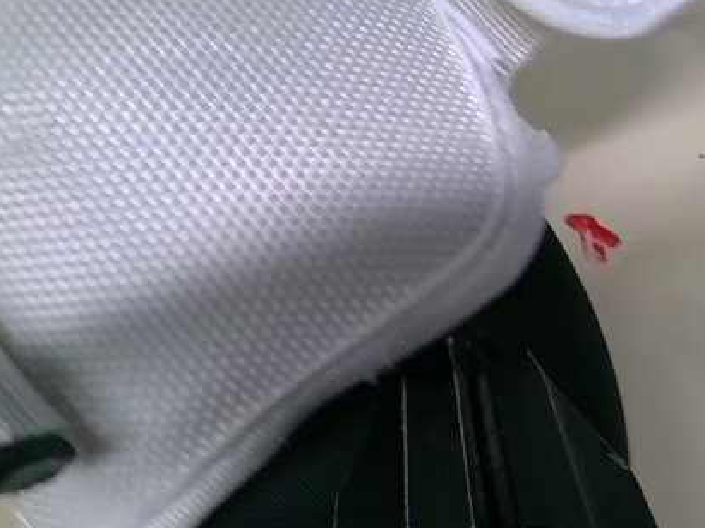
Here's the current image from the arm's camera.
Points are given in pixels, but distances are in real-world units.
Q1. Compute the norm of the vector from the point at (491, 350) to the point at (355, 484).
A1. It comes to 2.8cm.

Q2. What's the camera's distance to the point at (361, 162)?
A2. Maybe 7.9cm.

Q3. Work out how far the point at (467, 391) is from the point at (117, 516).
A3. Looks like 4.2cm.

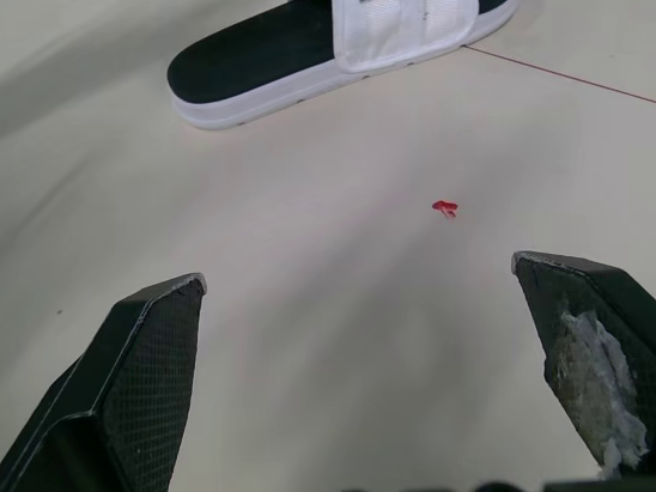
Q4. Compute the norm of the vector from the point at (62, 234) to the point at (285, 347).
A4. It comes to 16.7cm.

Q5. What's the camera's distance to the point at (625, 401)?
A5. Maybe 6.6cm.

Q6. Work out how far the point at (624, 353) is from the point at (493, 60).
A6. Looks like 28.9cm.

